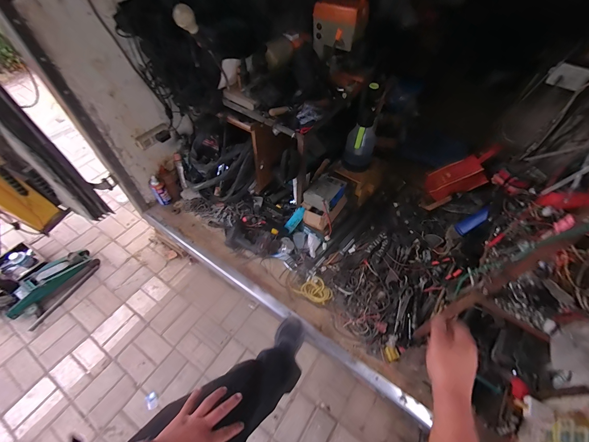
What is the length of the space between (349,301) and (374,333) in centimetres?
15.2

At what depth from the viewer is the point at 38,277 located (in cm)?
132.9

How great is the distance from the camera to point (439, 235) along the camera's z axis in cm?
124.7

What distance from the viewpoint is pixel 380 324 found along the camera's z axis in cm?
103.5

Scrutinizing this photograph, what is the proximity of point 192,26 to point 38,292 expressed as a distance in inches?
57.07

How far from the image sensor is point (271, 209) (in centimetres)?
133.3

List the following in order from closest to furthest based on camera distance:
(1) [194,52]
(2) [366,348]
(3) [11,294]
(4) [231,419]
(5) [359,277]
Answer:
(4) [231,419]
(1) [194,52]
(2) [366,348]
(5) [359,277]
(3) [11,294]

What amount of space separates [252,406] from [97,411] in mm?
1021

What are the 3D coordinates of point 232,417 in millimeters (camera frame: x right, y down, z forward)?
(-116, 367, 496)

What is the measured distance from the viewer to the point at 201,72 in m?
0.930

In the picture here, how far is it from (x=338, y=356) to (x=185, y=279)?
91.5cm

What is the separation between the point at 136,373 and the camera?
3.914ft

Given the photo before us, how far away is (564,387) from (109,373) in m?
1.674

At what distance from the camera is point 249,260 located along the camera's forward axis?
1.213 metres

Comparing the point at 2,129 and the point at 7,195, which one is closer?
the point at 2,129

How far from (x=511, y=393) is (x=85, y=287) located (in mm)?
1888

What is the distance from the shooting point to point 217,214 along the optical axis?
1.355 meters

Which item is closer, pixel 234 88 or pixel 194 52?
pixel 194 52

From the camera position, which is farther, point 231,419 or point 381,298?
point 381,298

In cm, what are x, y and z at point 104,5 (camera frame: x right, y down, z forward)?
(-61.7, -70.0, 86.2)

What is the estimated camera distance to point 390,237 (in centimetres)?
124.9

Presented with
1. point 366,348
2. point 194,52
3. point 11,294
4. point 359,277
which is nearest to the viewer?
point 194,52

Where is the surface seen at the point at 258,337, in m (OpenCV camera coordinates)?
(-0.173, 0.559, 1.274)
